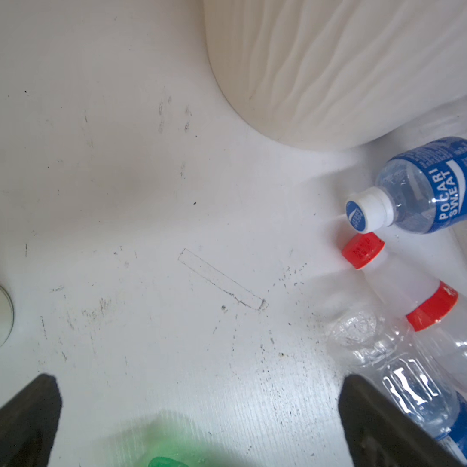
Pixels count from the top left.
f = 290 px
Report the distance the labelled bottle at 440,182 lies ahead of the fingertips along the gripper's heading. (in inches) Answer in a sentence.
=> Projected onto the approach axis, the distance from the fingertips to the labelled bottle at 440,182 comes to 5.1 inches.
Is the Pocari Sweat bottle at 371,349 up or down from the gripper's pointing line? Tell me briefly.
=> It's down in the gripper's frame.
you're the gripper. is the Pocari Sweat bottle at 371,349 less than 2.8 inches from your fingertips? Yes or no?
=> no
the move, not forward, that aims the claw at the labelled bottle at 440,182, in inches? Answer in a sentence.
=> Getting the TCP in line with the labelled bottle at 440,182 takes 6.6 inches right and 0.9 inches up.
